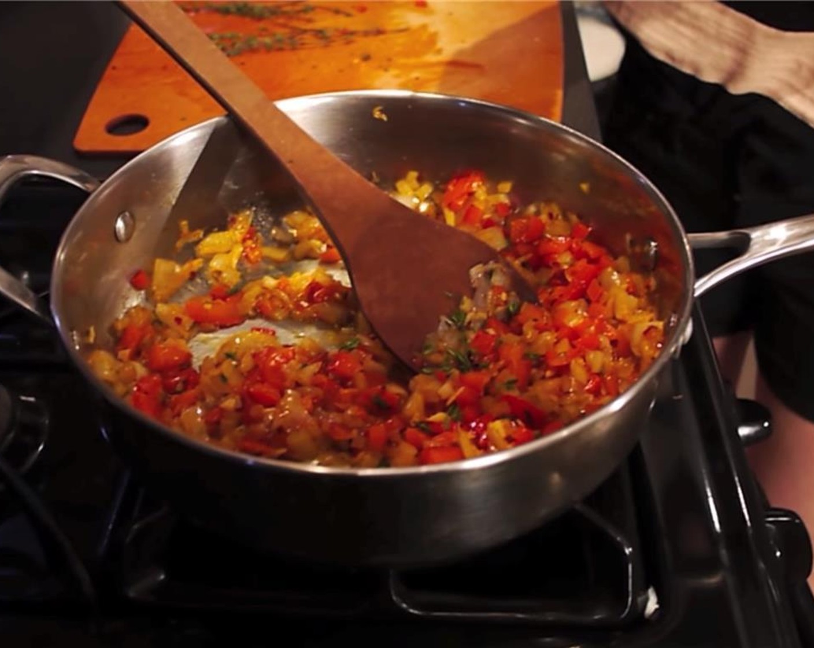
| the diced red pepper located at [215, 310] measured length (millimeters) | 26 |
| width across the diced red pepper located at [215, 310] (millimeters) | 10 |
